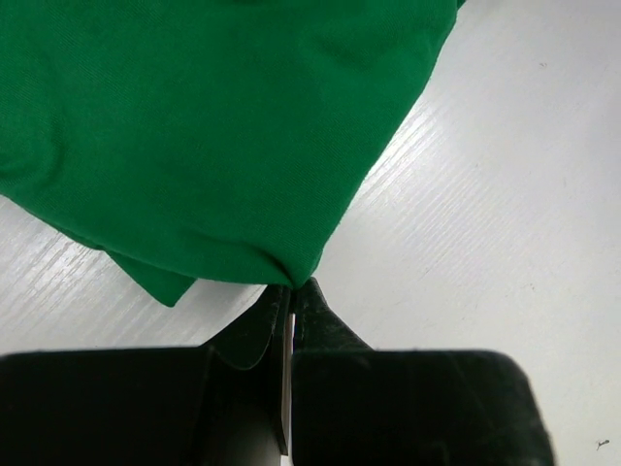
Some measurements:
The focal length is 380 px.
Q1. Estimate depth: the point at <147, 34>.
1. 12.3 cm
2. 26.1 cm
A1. 1. 12.3 cm

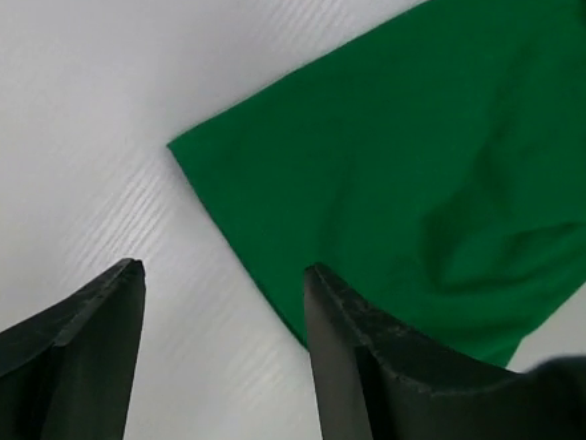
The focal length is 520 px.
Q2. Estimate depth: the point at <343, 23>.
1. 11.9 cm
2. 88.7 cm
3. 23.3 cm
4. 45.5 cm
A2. 3. 23.3 cm

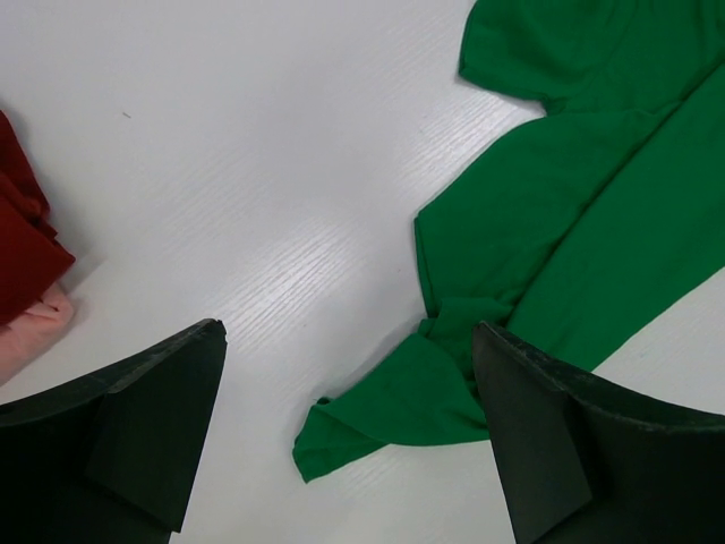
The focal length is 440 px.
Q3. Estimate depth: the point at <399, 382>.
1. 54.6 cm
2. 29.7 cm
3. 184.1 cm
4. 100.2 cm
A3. 2. 29.7 cm

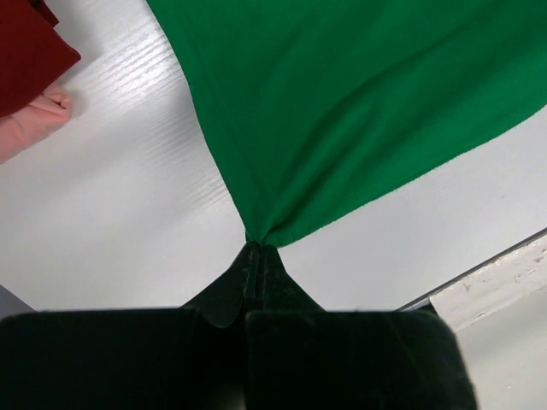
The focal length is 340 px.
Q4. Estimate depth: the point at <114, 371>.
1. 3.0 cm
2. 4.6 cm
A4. 1. 3.0 cm

